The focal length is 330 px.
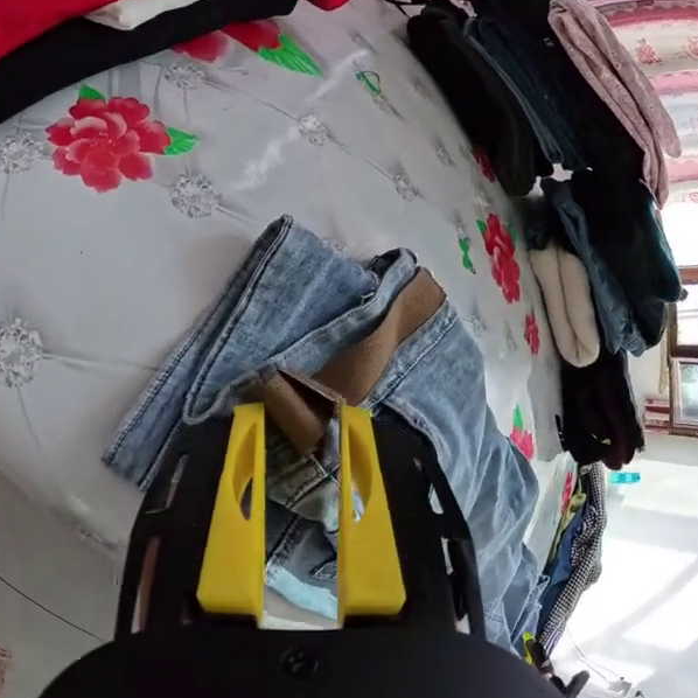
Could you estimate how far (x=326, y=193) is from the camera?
0.253 metres

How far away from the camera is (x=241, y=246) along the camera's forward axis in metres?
0.198

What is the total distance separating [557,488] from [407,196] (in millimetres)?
790

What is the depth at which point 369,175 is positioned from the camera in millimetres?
290

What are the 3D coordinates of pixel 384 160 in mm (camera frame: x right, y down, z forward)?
(40, -191, 309)

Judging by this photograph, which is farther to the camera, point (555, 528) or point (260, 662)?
point (555, 528)

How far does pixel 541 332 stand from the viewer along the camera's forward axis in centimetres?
59.6

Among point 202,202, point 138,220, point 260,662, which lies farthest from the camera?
point 202,202

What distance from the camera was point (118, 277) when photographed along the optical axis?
14.4 centimetres

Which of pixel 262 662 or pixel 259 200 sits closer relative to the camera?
pixel 262 662

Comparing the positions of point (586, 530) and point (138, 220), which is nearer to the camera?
point (138, 220)

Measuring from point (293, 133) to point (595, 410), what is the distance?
79.7 cm

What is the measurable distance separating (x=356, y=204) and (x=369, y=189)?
29mm

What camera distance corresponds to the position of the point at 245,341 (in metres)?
0.171

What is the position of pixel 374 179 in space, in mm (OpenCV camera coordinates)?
(27, -161, 295)

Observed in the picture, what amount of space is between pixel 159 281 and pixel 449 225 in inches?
13.13

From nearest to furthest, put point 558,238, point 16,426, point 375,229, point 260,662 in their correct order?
point 260,662 → point 16,426 → point 375,229 → point 558,238

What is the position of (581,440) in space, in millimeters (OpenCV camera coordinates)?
(584, 197, 685)

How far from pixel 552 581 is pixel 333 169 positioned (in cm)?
104.8

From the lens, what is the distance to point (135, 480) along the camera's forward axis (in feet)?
0.451

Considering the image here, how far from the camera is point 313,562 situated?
0.579 ft

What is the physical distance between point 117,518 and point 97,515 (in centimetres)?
1.2

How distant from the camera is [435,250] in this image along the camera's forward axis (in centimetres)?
35.1
